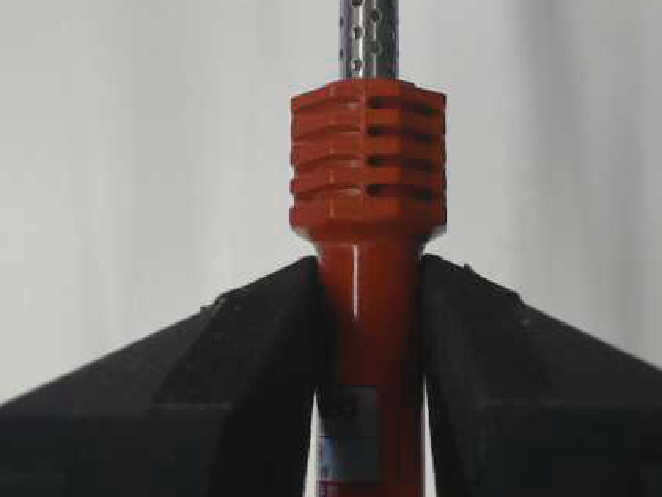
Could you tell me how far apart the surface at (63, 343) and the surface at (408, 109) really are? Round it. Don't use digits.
Twelve centimetres.

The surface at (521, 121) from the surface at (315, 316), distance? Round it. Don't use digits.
Twelve centimetres.

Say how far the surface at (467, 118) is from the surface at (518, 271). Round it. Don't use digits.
Four centimetres.

